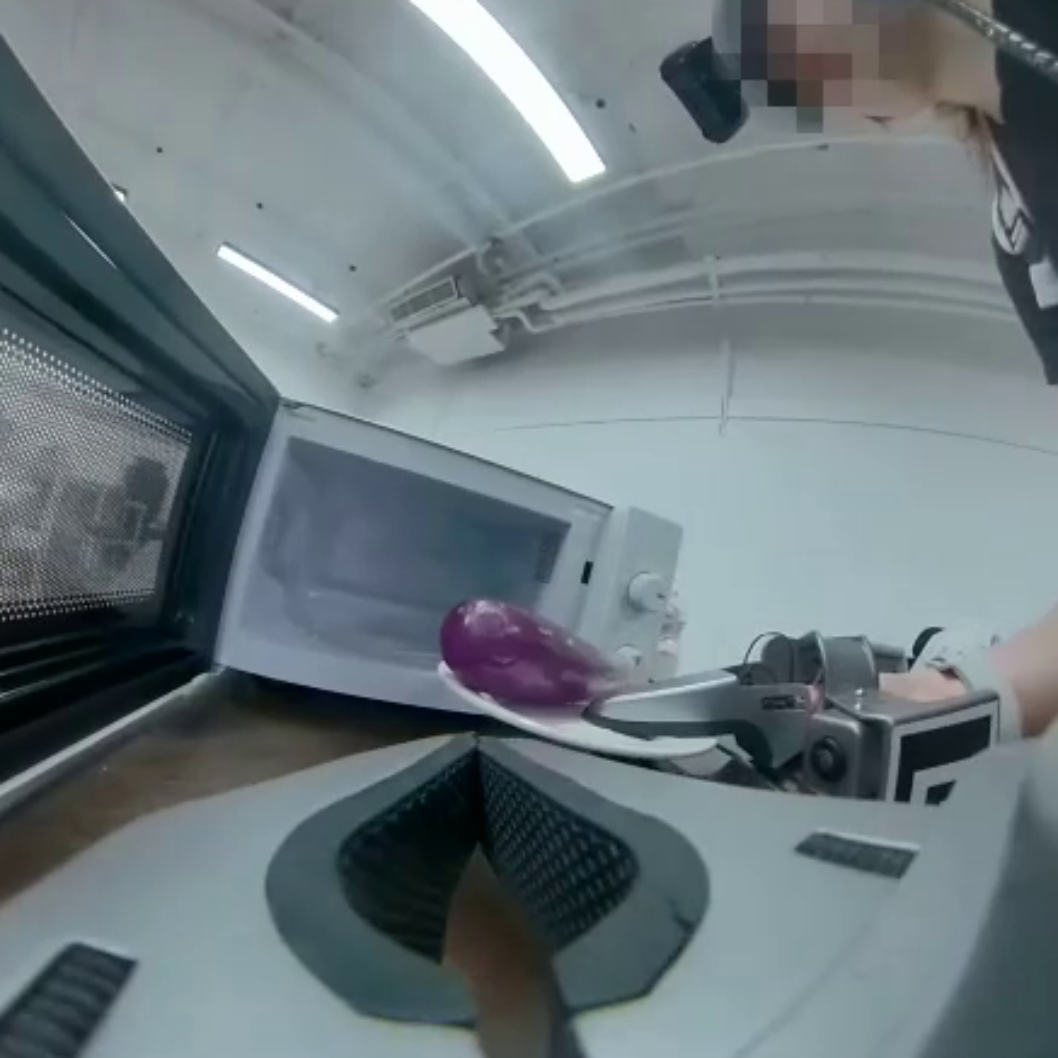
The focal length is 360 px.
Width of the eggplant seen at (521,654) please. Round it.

About 4 cm.

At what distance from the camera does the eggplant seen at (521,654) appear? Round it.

Depth: 17 cm.

